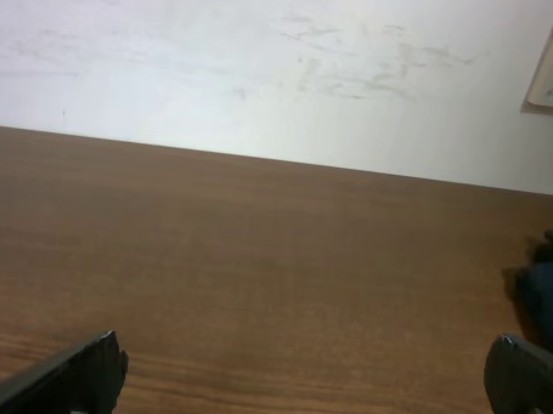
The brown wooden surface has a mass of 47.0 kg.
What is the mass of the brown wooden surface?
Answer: 47.0 kg
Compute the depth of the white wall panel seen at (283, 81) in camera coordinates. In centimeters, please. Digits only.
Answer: 56.7
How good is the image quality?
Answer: Dim and slightly soft.
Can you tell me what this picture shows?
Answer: A mostly bare brown wooden surface against a scuffed white wall, with dark gripper tips at the lower corners and a dark blue item partly in view at the right edge.
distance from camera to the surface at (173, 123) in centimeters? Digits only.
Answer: 61.3
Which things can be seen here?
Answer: A brown wooden surface, a white wall, two dark gripper tips, a dark blue item and part of a pale fixture on the wall.
